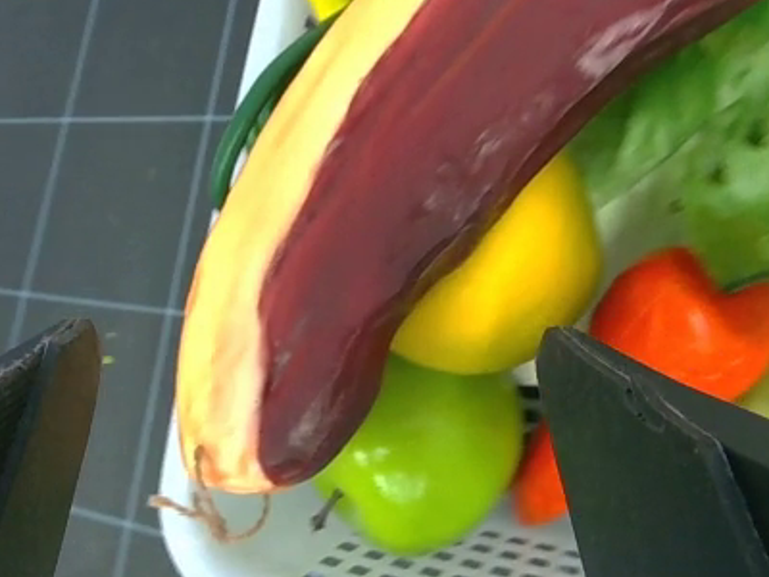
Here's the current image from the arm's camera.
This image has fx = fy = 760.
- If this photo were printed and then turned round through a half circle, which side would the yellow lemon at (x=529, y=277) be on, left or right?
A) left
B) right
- A
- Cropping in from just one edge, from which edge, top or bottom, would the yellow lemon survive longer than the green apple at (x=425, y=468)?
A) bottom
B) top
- A
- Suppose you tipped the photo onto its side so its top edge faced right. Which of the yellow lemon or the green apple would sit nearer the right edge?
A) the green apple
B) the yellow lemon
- B
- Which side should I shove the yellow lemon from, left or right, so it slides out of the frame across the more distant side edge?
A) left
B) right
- B
